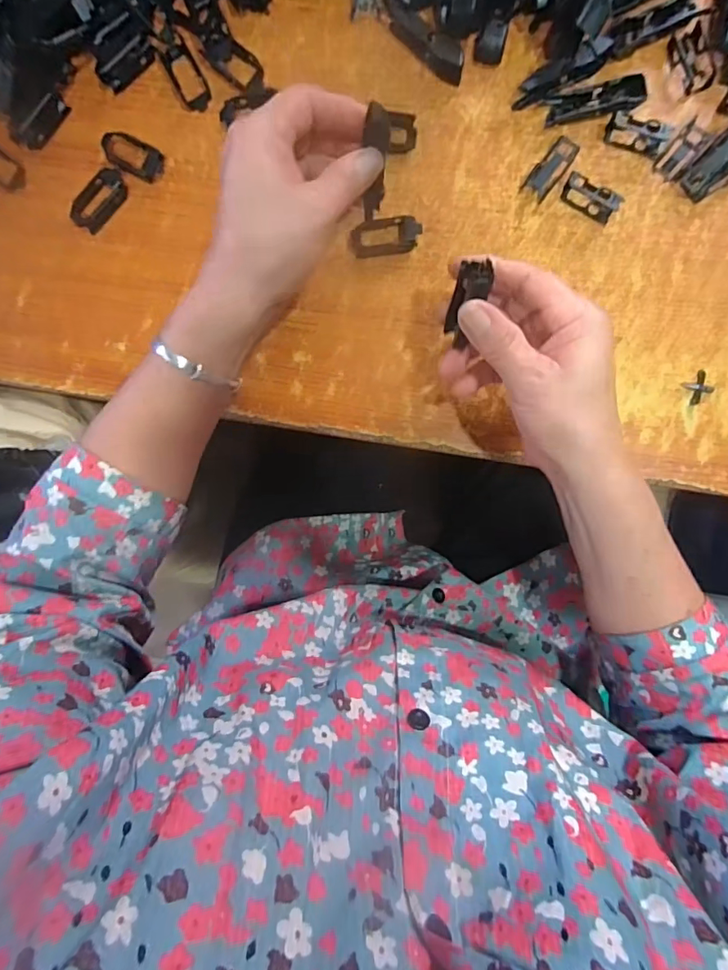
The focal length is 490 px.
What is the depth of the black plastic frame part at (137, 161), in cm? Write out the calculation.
Edges: (100, 140), (164, 172)
True size ≈ 5.3 cm
Size in pixels = sqrt((164 - 100)^2 + (172 - 140)^2) = 72 px
Distance = focal length * true size / size in pixels = 490 * 5.3 / 72 = 36.1 cm
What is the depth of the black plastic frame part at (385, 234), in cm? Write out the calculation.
Edges: (348, 241), (422, 232)
True size ≈ 5.4 cm
Size in pixels = sqrt((422 - 348)^2 + (241 - 232)^2) = 75 px
Distance = focal length * true size / size in pixels = 490 * 5.4 / 75 = 35.3 cm
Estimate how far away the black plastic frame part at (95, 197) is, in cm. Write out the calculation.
Edges: (121, 172), (75, 226)
True size ≈ 5.3 cm
Size in pixels = sqrt((121 - 75)^2 + (226 - 172)^2) = 71 px
Distance = focal length * true size / size in pixels = 490 * 5.3 / 71 = 36.6 cm
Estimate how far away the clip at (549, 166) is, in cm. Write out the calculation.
Edges: (572, 141), (531, 194)
True size ≈ 4.7 cm
Size in pixels = sqrt((572 - 531)^2 + (194 - 141)^2) = 67 px
Distance = focal length * true size / size in pixels = 490 * 4.7 / 67 = 34.4 cm
